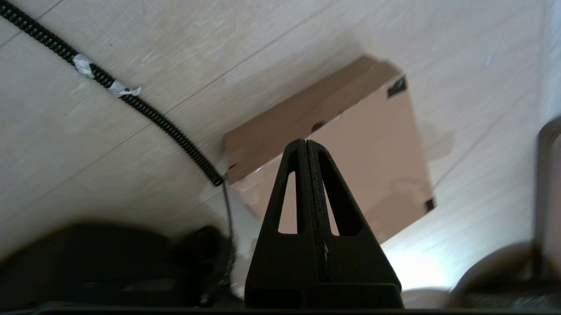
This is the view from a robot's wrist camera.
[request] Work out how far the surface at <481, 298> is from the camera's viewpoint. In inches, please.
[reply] 37.6 in.
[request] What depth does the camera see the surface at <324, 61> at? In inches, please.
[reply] Approximately 19.1 in.
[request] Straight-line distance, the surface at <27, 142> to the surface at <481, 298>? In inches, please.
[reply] The distance is about 51.7 in.
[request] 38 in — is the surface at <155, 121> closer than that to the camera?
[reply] yes
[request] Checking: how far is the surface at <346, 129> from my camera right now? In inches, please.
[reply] The camera is 16.9 in from the surface at <346, 129>.
